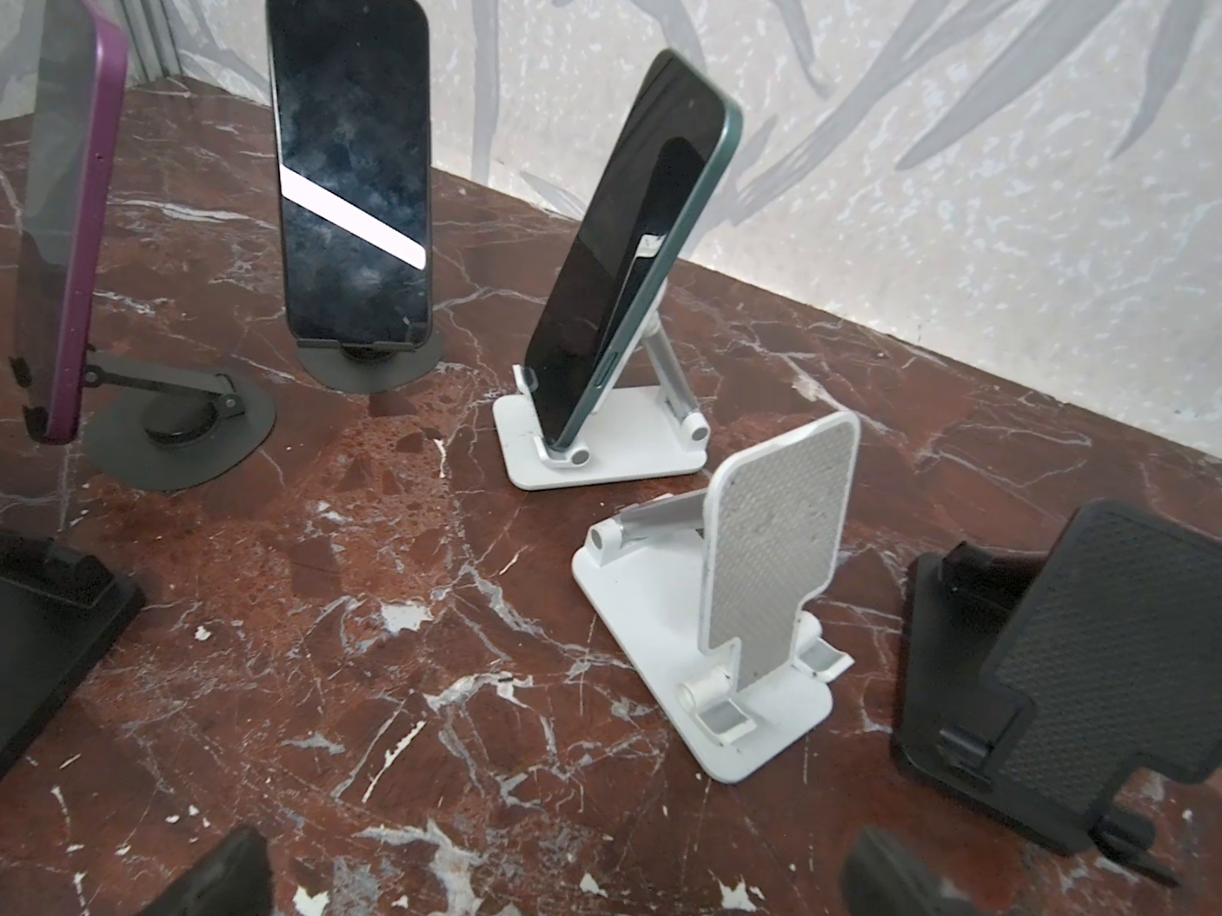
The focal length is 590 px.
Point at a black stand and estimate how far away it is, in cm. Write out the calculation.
Position in the image: (186, 426)
Edges: (95, 416), (260, 443)
Apparent size = sqrt((260 - 95)^2 + (443 - 416)^2) = 167 px
True size: about 8.3 cm
Distance from the camera = focal length * true size / apparent size = 590 * 8.3 / 167 = 29.3 cm
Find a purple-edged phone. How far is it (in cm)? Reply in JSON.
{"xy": [82, 46], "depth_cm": 18.6}
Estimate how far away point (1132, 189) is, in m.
0.365
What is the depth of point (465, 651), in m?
0.242
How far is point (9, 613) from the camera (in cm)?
22.2
